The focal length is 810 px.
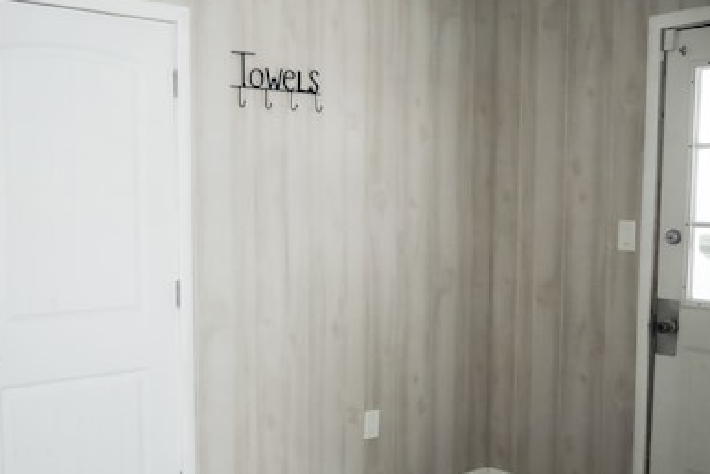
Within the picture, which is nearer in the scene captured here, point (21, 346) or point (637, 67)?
point (21, 346)

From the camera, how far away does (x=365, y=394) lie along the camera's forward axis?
3.65 m

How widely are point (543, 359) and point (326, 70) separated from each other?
68.4 inches

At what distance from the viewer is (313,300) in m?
3.44

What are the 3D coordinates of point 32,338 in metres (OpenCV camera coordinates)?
(-1.10, 0.35, 2.68)

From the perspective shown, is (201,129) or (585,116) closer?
(201,129)

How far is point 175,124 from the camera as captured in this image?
2984 millimetres

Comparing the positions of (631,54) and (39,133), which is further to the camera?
(631,54)

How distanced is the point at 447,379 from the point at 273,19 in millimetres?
1916

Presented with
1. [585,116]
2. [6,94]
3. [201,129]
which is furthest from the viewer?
[585,116]

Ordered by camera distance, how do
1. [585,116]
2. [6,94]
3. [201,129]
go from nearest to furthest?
[6,94] < [201,129] < [585,116]

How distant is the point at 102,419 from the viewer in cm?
285

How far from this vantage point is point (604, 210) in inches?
146

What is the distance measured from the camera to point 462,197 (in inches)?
158

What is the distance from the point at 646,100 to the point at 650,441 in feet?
4.85

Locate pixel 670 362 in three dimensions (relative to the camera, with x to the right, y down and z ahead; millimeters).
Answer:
(1344, 541, 3506)

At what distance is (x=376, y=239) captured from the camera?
12.0ft

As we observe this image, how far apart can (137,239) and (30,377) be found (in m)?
0.61

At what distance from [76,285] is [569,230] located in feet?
7.38

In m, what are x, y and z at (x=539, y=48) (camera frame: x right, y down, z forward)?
(0.87, -0.89, 3.92)

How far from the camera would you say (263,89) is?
323cm

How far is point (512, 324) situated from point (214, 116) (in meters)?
1.89

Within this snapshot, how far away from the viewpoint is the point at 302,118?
3.37 m
